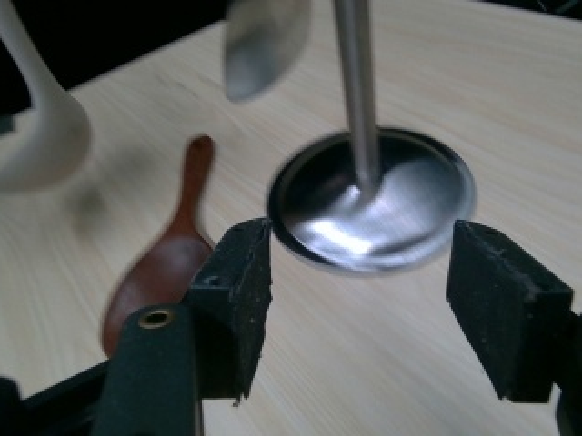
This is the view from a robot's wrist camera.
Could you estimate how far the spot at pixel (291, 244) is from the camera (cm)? ~26.3 cm
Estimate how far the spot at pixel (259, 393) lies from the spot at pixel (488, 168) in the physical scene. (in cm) ~21.6 cm
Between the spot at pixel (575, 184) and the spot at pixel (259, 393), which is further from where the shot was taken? the spot at pixel (575, 184)
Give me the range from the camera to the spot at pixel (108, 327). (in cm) ~23.6 cm
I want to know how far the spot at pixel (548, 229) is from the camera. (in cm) ~23.2 cm
